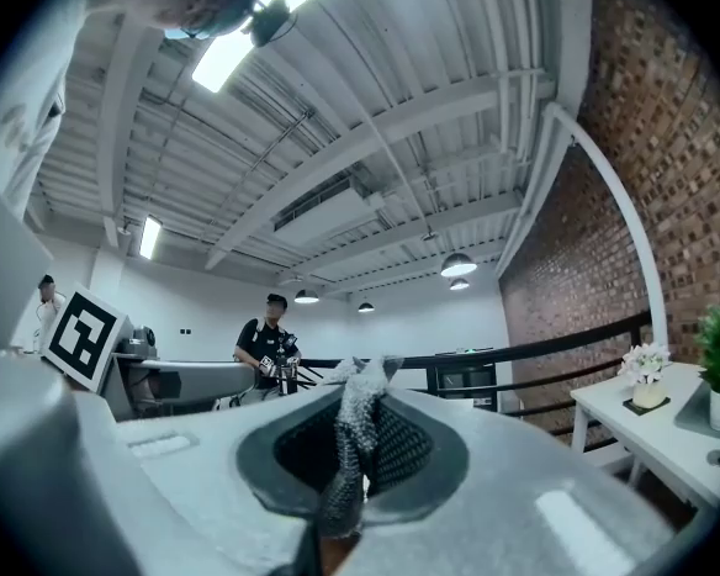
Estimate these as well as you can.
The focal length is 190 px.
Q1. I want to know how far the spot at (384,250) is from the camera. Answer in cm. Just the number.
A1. 421.8

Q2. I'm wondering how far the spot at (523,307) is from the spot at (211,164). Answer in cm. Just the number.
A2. 569.6

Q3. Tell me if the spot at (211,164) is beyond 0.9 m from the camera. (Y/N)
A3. Y.

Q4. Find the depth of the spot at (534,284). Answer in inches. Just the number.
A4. 98.2

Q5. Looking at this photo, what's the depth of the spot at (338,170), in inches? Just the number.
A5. 64.0

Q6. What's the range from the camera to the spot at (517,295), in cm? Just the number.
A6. 355.4

